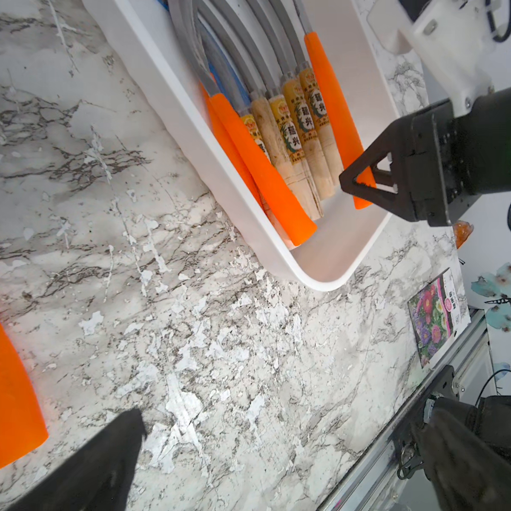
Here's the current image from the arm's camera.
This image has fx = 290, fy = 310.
Input: Relative to the TCP, is the white storage box seen at <136, 24> off to the right? (Y/N)
Output: N
Input: from the fingertips, is the orange-handled sickle seen at <0, 403> under 34 cm away
(Y/N)
Output: Y
Input: If the gripper moves 8.1 cm in the direction it points, is it still short of the white storage box seen at <136, 24>, or not? (Y/N)
Output: Y
Input: Please report the up or down distance, in the wrist camera image, between the gripper's pointing line and the white storage box seen at <136, 24>. Use centimeters.
Output: Up by 12.9 cm
